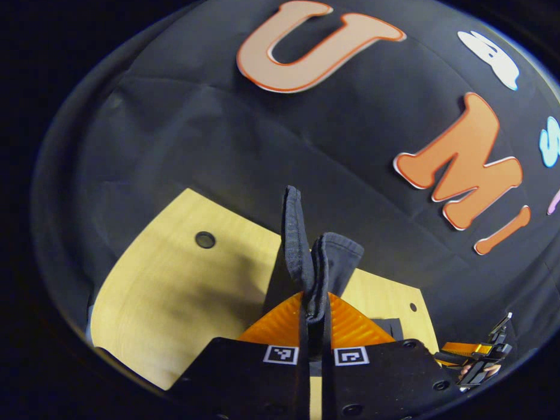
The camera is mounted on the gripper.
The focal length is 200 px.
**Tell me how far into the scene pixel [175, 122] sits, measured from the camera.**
Roughly 15.3 inches

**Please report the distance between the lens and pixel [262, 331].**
Roughly 3.2 inches

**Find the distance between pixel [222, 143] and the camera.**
Roughly 17.0 inches

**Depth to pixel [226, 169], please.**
Roughly 19.1 inches

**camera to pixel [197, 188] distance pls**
Roughly 21.6 inches

